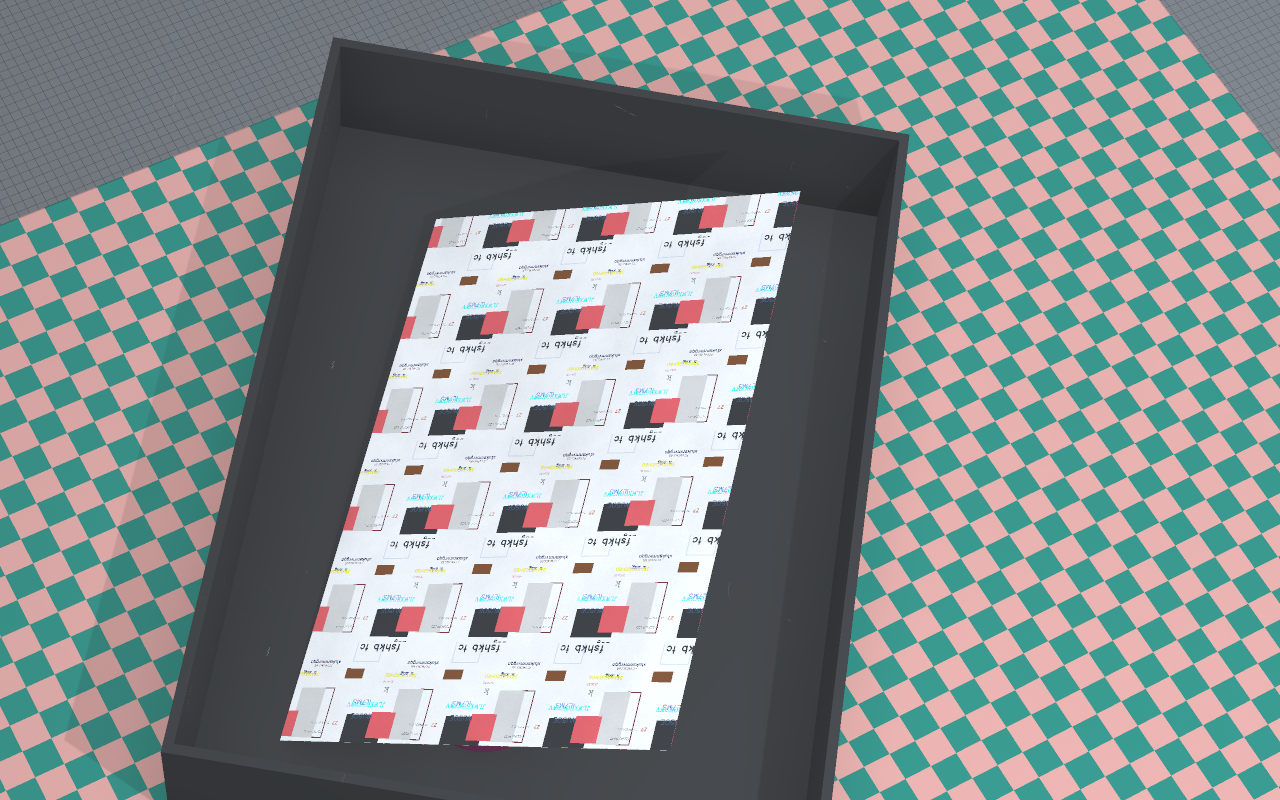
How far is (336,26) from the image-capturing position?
2459mm

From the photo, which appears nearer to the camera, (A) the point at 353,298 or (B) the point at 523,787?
(B) the point at 523,787

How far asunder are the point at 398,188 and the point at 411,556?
0.23 meters

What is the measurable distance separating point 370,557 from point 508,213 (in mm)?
201

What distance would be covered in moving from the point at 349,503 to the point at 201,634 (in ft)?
0.46

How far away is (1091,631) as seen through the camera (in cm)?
146.2

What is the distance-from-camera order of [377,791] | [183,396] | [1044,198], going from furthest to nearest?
[1044,198] → [183,396] → [377,791]

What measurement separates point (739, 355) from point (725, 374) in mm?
11

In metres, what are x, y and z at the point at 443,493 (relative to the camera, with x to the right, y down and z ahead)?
(-0.096, 0.045, 1.427)

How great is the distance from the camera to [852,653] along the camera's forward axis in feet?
4.74

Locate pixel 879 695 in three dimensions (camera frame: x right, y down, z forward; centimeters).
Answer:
(11.7, 14.4, 143.4)

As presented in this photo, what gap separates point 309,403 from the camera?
1482mm

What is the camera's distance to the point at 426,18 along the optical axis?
2.47 meters

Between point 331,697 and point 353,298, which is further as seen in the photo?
point 353,298

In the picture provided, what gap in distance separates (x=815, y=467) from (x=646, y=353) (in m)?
0.13

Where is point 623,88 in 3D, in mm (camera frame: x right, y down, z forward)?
(-8, -160, 1506)

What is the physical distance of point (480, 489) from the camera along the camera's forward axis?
1418 millimetres

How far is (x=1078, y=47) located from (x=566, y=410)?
0.41m

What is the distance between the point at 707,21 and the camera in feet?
5.33

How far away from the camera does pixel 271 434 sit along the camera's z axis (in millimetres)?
1471

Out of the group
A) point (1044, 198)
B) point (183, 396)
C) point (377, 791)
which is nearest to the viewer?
point (377, 791)

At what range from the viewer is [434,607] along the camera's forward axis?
54.82 inches
